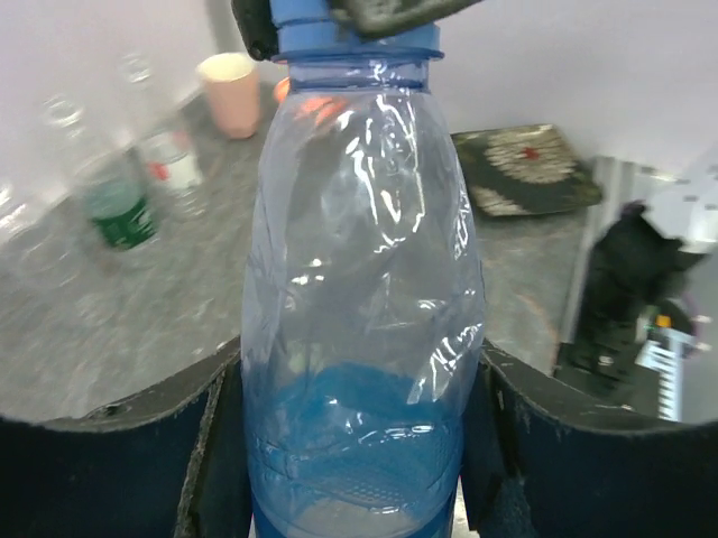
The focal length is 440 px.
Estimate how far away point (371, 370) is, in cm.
8.2
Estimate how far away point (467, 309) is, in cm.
8.9
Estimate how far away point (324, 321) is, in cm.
8.2
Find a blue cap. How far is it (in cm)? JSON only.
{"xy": [305, 25], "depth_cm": 7.5}
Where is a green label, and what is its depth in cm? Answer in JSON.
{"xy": [130, 229], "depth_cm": 50.4}
